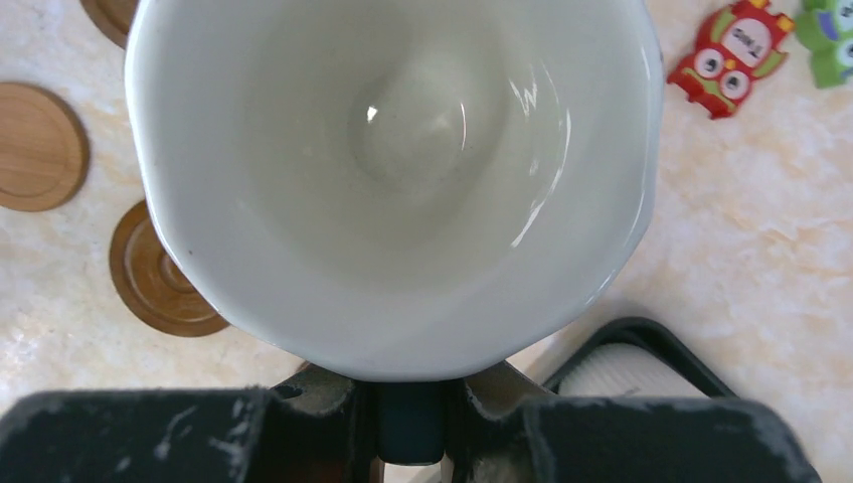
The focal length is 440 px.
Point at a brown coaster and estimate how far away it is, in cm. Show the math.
Position in the image: (161, 297)
Endpoints: (116, 226), (192, 337)
Apparent span = sqrt((192 - 116)**2 + (337 - 226)**2) = 135 px
True span ~ 9.7 cm
Distance = focal length * true span / apparent span = 440 * 9.7 / 135 = 31.6 cm
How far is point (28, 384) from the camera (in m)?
0.346
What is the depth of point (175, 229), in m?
0.070
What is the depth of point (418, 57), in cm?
10.3
